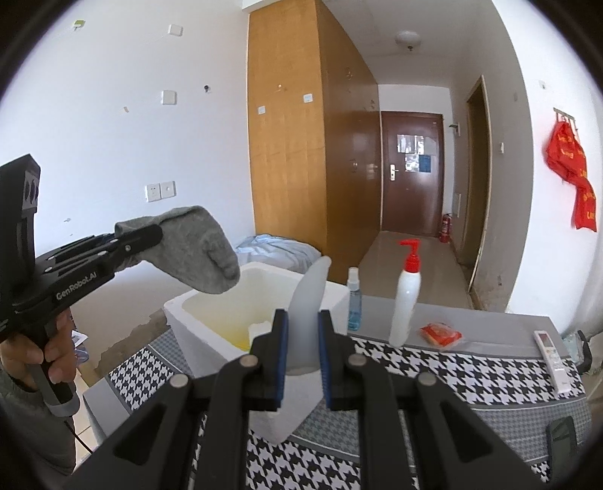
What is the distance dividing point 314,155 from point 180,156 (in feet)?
2.640

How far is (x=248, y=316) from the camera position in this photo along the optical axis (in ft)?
1.167

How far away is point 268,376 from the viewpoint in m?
0.073

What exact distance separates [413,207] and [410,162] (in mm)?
736

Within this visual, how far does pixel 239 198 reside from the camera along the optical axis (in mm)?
1532

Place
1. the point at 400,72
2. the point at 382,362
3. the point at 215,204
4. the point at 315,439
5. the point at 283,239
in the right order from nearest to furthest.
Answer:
the point at 315,439 < the point at 382,362 < the point at 215,204 < the point at 283,239 < the point at 400,72

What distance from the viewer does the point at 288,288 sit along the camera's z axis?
32.9 centimetres

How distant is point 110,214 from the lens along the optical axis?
766 millimetres

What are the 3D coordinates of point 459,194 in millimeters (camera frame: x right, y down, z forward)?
(2130, -837, 2503)

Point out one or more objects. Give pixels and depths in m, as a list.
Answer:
- grey sock (189,249): 0.200 m
- white foam box (211,305): 0.301 m

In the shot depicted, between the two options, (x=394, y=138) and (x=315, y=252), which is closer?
(x=315, y=252)

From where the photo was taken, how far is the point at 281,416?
0.671 ft

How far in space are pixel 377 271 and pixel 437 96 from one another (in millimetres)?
2990

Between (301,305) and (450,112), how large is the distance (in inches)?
157.86

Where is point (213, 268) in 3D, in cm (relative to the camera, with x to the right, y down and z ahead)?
(-8.9, 1.2, 22.2)

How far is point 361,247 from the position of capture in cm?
251.2

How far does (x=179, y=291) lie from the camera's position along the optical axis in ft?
3.909

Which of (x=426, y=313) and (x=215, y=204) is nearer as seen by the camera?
(x=426, y=313)
